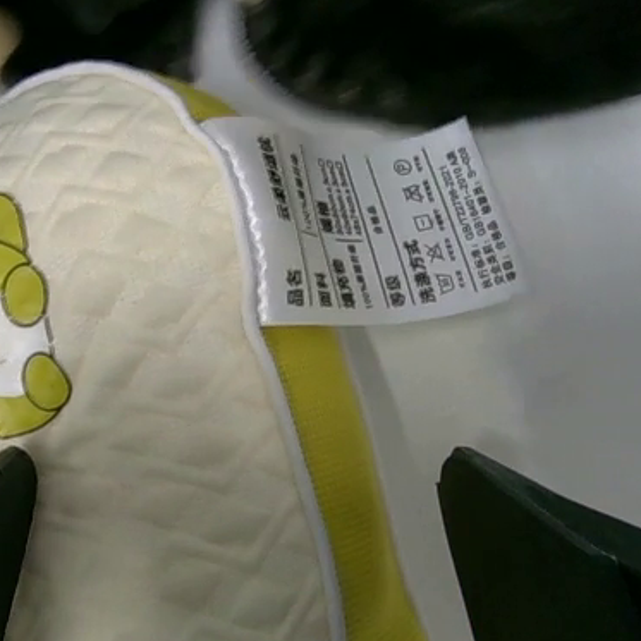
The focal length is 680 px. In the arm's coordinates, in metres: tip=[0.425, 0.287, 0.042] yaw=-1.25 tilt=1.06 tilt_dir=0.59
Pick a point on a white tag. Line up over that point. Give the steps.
White tag: at (382, 222)
Spot straight below the gripper: (234, 468)
Gap right in the image ≈ 0.024 m
Gap up in the image ≈ 0.067 m
Image right, in the arm's axes = (cos(yaw), sin(yaw)) = (cos(-1.25), sin(-1.25)) = (0.315, -0.949)
Image up, in the arm's axes = (-sin(yaw), cos(yaw)) = (0.949, 0.315)
Move = gap right * image right + gap up * image up = 0.024 * (0.315, -0.949) + 0.067 * (0.949, 0.315) = (0.071, -0.002) m
Goal = tip + move = (0.425, 0.287) + (0.071, -0.002) = (0.496, 0.285) m
Distance to move = sqrt(0.071^2 + (-0.002)^2) = 0.071 m
Lined up already (within 0.02 m)? 0.071 >= 0.02, so no
